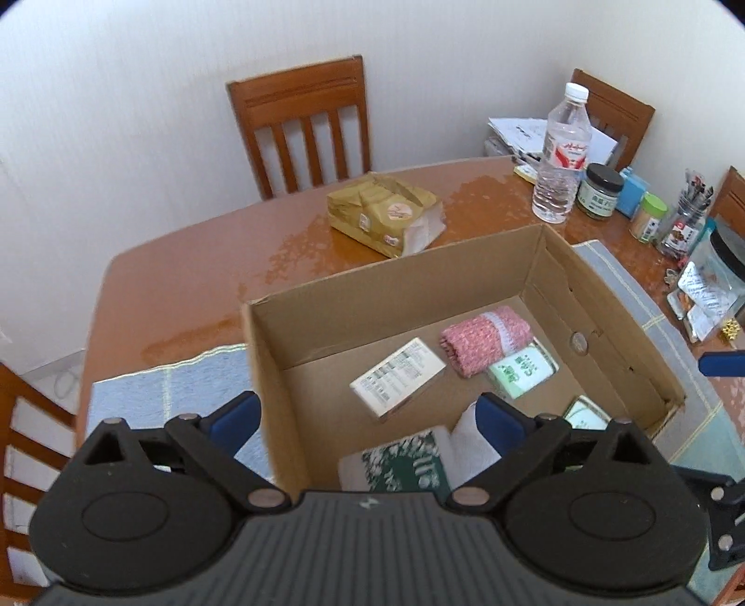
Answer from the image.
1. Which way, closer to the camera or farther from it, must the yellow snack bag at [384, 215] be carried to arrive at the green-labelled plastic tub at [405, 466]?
closer
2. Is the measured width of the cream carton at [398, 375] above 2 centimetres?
Yes.
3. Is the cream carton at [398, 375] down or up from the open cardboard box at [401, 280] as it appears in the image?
down
